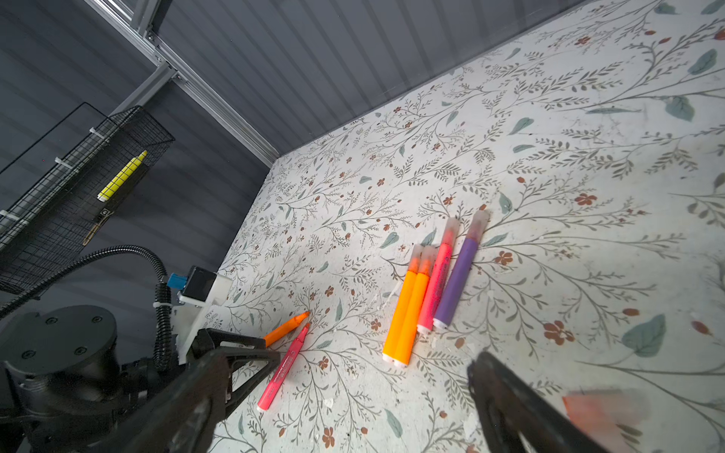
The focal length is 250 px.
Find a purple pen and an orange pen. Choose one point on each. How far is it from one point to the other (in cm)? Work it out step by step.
Purple pen: at (459, 274), depth: about 27.2 cm
Orange pen: at (398, 316), depth: about 28.8 cm
Difference in the image plane: about 7.8 cm
Depth difference = 28.8 - 27.2 = 1.6 cm
Distance = sqrt(difference in the image plane^2 + depth difference^2) = sqrt(7.8^2 + 1.6^2) = 8.0 cm
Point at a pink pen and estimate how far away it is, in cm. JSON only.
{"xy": [268, 397], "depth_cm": 34.9}
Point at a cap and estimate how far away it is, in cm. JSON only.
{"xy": [482, 216], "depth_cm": 29.5}
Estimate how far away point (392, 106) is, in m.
0.58
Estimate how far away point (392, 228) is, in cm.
38.4
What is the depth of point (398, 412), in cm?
25.0
